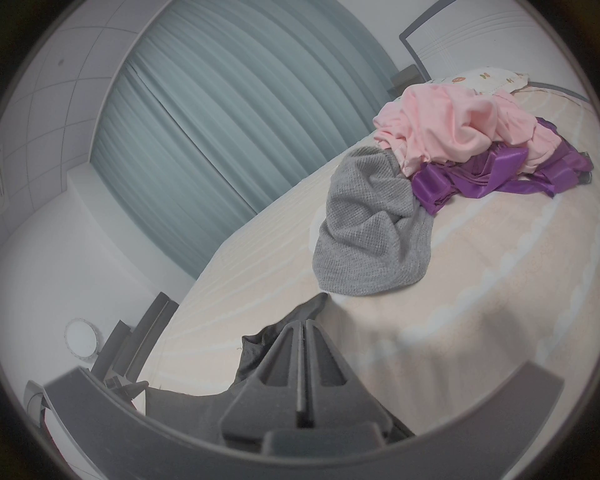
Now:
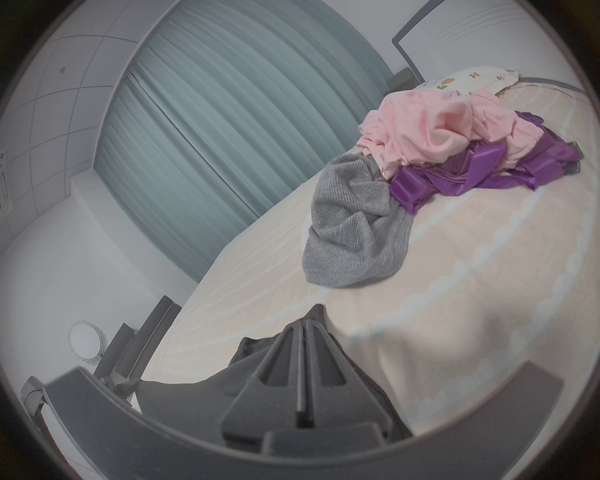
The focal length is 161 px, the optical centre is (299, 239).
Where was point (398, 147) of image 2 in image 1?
[421, 142]
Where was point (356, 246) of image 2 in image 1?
[377, 250]
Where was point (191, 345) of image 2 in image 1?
[189, 348]
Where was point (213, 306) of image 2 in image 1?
[212, 307]
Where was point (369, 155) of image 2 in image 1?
[389, 149]
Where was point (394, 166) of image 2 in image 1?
[416, 163]
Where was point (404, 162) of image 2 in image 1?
[427, 159]
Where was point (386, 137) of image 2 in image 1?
[408, 130]
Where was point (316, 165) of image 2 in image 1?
[318, 161]
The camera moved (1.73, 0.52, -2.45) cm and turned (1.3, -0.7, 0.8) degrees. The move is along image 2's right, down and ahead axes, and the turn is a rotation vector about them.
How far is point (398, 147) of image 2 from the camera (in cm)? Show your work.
In image 1: (421, 142)
Lens distortion: too large to triangulate
Depth by eye ~ 16.8 cm
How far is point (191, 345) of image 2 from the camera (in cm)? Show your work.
In image 1: (189, 348)
Lens distortion: too large to triangulate
Depth by eye ~ 33.4 cm
